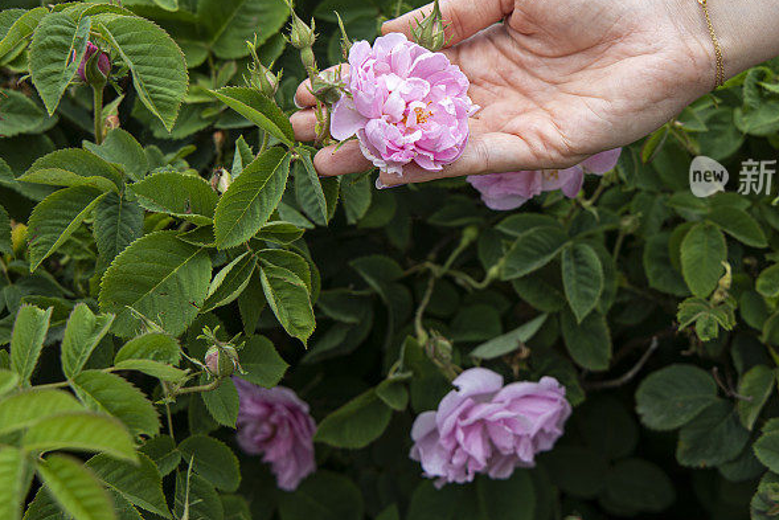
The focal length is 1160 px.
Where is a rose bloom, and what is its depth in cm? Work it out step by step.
Position in the image: (488, 428)
Edges: (410, 454), (566, 400)
Size in pixels = √((566 − 410)² + (454 − 400)²) = 165 px
Actual size ≈ 6.8 cm
Depth = focal length × actual size / size in pixels = 1160 × 6.8 / 165 = 47.8 cm
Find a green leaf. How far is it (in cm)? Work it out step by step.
Position in the image: (150, 62)
Edges: (119, 15), (177, 115)
Size in pixels = √((177 − 119)² + (115 − 15)²) = 116 px
Actual size ≈ 4.0 cm
Depth = focal length × actual size / size in pixels = 1160 × 4.0 / 116 = 40.0 cm
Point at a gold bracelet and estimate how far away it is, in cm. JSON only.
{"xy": [710, 27], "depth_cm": 46.3}
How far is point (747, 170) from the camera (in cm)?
49.6
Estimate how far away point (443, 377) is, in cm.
48.3
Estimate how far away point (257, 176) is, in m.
0.389
